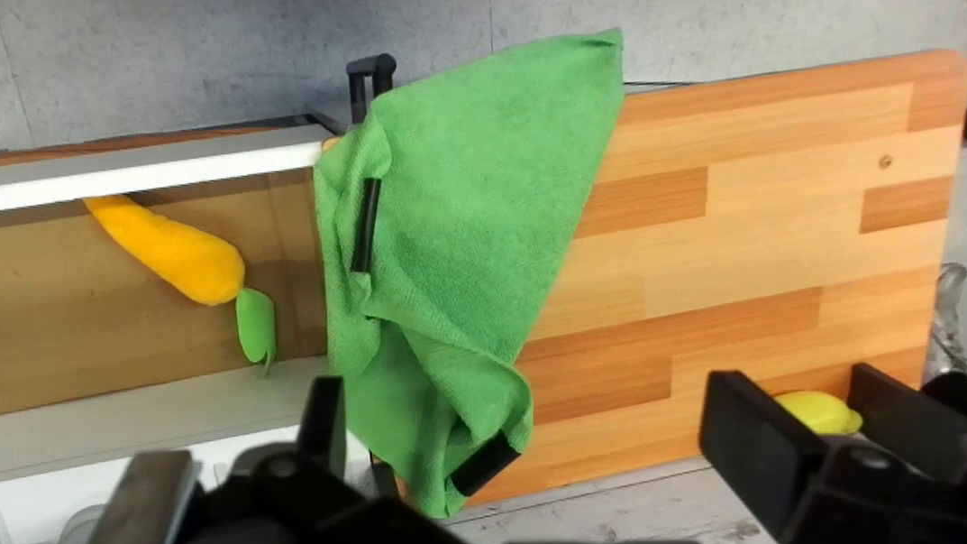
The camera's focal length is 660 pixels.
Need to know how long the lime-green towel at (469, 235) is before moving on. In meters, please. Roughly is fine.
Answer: 0.24 m
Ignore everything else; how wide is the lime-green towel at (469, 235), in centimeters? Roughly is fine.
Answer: 14 cm
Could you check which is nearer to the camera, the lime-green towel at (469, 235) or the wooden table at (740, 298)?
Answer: The lime-green towel
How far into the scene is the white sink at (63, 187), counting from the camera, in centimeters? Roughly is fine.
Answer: 35 cm
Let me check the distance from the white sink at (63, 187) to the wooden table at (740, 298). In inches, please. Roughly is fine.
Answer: 16 in
